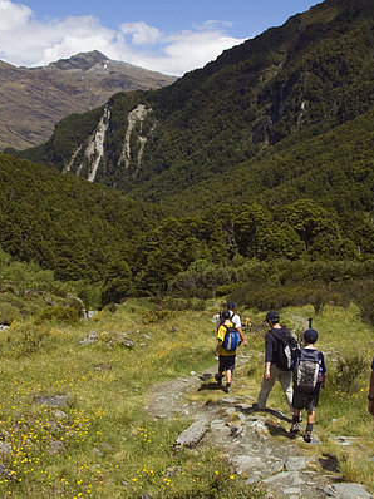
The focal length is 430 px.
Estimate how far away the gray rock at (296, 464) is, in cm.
622.7
